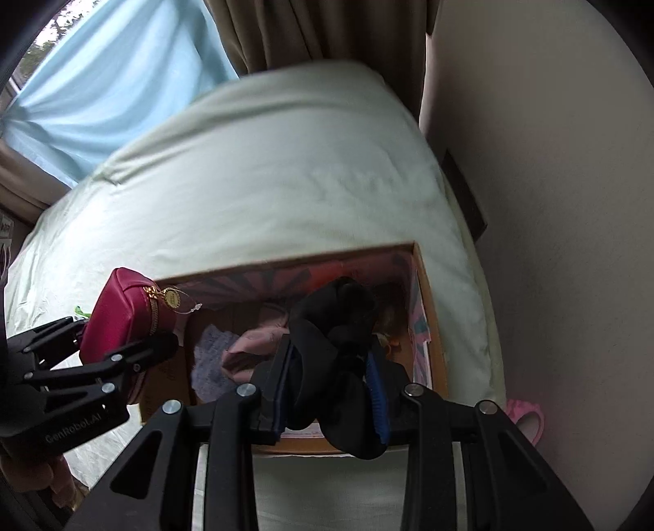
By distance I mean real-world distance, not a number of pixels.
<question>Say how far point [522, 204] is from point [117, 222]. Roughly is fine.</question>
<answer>about 31 in</answer>
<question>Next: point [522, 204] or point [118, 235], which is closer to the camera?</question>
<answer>point [522, 204]</answer>
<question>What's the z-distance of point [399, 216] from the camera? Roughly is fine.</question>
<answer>about 11 in</answer>
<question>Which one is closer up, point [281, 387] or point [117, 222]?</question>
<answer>point [281, 387]</answer>
